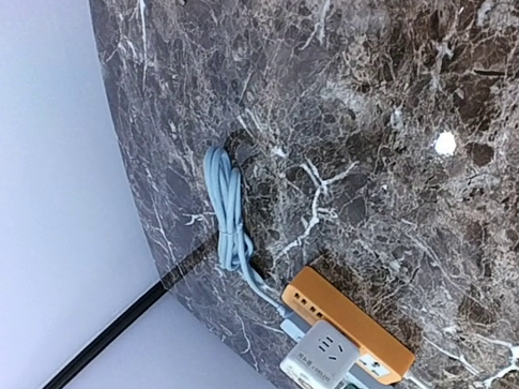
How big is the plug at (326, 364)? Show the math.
Actual span ~ 5.7 cm
Edges: (300, 341), (343, 379)
Span in the image = sqrt((343 - 300)**2 + (379 - 341)**2) = 57 px
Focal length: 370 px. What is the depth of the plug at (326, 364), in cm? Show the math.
Distance = focal length * actual span / span in the image = 370 * 5.7 / 57 = 37.0 cm
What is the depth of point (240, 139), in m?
0.331
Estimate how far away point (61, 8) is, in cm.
33.7
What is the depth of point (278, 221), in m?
0.376
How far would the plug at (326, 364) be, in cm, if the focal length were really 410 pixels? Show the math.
Distance = focal length * actual span / span in the image = 410 * 5.7 / 57 = 41.0 cm
